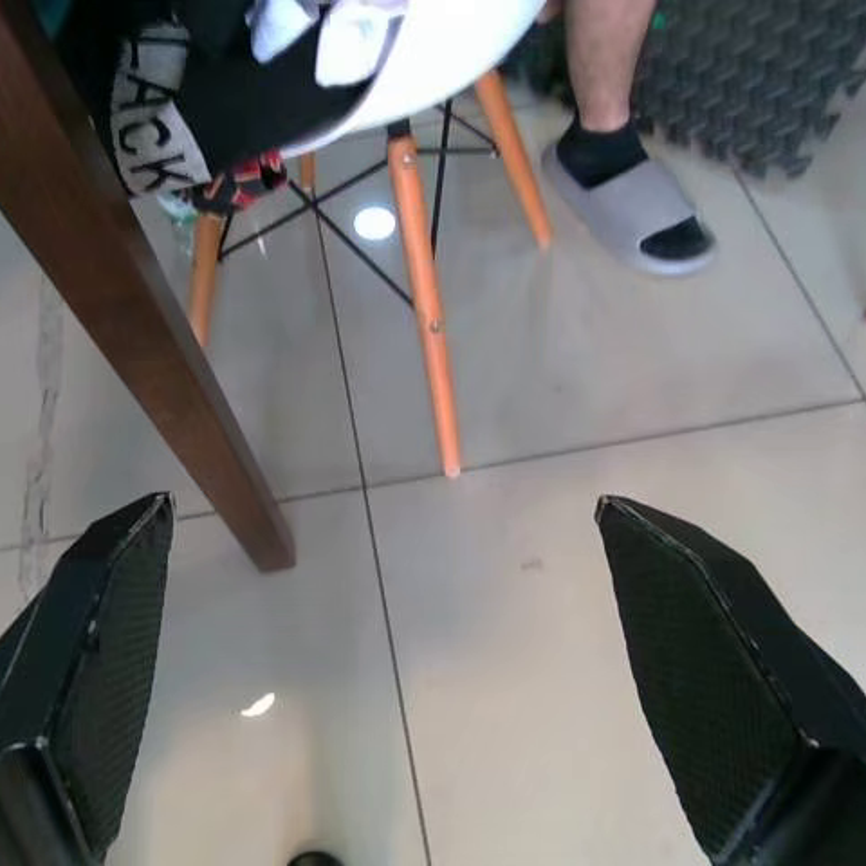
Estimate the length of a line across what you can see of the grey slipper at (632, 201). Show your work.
Real size ≈ 13.1 cm
Edge pixels: (592, 234), (668, 173)
Size in pixels = √((668 - 592)² + (234 - 173)²) = 97 px
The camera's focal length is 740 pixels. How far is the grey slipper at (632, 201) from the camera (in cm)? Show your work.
Depth = focal length × real size / size in pixels = 740 × 13.1 / 97 = 99.9 cm
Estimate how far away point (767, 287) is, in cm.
87.5
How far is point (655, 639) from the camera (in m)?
0.094
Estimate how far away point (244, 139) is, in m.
0.426
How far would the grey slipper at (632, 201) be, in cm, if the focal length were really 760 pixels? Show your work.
Depth = focal length × real size / size in pixels = 760 × 13.1 / 97 = 102.6 cm
